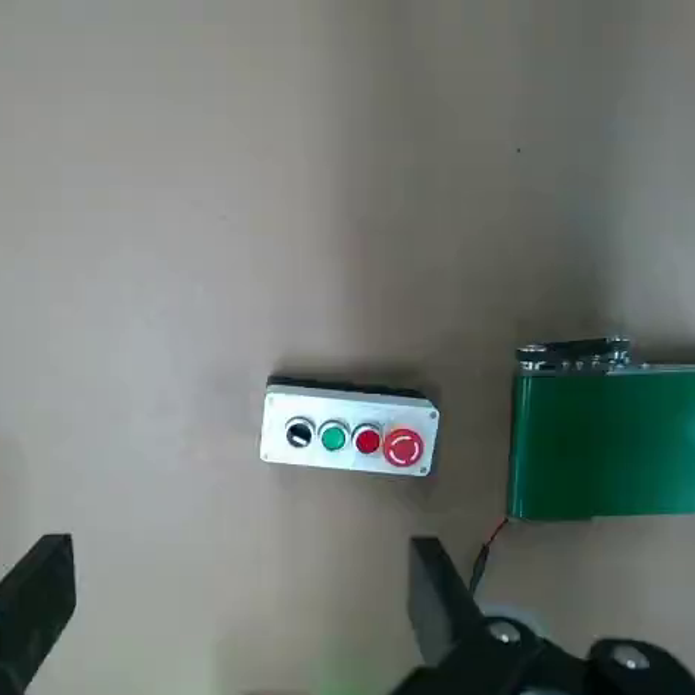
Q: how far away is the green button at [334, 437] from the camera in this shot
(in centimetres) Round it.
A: 55 centimetres
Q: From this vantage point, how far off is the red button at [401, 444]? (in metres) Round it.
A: 0.54 metres
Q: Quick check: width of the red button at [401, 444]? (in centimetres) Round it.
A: 4 centimetres
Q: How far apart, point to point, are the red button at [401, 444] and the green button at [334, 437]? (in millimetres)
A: 64 millimetres
